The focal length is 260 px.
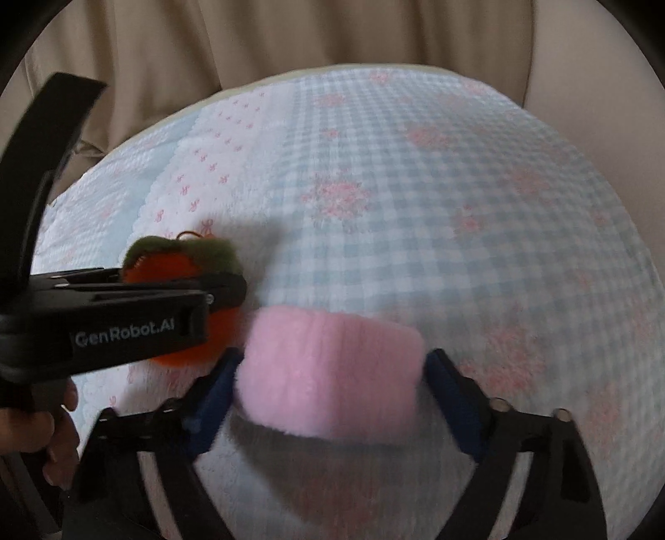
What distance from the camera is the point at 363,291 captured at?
0.14 m

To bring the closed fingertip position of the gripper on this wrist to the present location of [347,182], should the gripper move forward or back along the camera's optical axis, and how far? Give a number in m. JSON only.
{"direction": "forward", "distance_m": 0.052}

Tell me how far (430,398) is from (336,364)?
5.3 centimetres

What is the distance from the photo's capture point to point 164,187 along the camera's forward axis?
23.0 cm

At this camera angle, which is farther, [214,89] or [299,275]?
[214,89]

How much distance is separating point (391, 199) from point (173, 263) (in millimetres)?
141

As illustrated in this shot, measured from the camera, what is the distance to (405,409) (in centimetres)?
8.5

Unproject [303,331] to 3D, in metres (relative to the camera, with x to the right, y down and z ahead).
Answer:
(-0.011, 0.019, 0.096)

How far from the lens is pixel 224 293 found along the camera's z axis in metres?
0.11

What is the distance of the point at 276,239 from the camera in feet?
0.54

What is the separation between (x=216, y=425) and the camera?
2.98 inches

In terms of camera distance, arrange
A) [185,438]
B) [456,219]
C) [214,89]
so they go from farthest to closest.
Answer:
[214,89], [456,219], [185,438]

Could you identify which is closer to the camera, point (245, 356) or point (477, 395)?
point (477, 395)

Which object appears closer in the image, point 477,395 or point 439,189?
point 477,395

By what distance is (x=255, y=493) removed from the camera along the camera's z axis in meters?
0.09

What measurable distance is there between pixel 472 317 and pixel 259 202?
0.543 feet

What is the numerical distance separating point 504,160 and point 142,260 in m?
0.28

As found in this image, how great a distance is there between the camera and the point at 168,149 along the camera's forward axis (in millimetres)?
288

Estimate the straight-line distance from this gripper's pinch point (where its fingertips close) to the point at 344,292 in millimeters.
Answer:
33

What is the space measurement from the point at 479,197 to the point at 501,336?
0.341 ft

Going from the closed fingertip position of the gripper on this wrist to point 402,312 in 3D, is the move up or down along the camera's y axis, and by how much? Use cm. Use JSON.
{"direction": "up", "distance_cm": 2.1}

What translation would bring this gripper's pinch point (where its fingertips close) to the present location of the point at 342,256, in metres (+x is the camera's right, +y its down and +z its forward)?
(0.004, -0.052, 0.020)

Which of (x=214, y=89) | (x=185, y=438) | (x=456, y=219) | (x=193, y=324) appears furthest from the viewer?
(x=214, y=89)

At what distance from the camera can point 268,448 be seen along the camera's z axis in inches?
4.02

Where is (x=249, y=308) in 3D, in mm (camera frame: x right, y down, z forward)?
(-48, 15, 141)

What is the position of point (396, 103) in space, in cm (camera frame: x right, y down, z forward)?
(7.7, -21.8, 24.8)

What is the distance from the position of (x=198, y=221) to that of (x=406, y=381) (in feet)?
0.63
